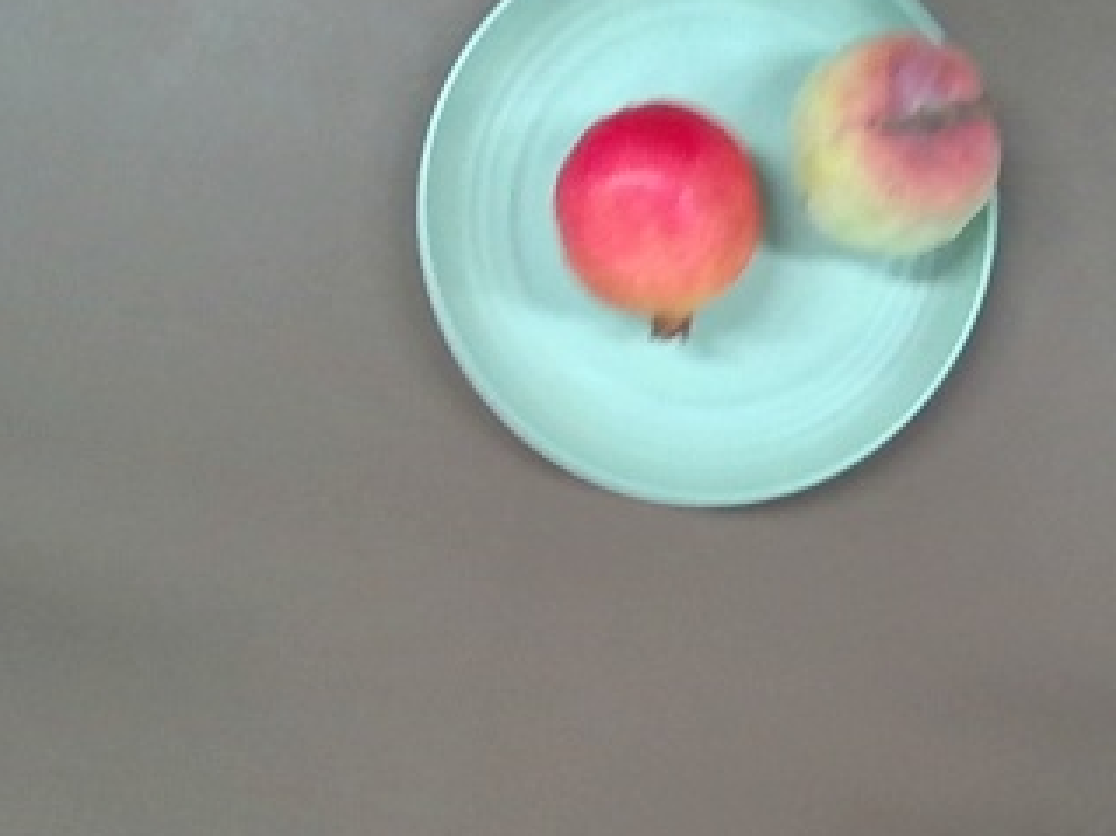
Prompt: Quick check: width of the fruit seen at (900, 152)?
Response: 0.075 metres.

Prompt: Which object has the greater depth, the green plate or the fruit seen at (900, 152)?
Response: The green plate.

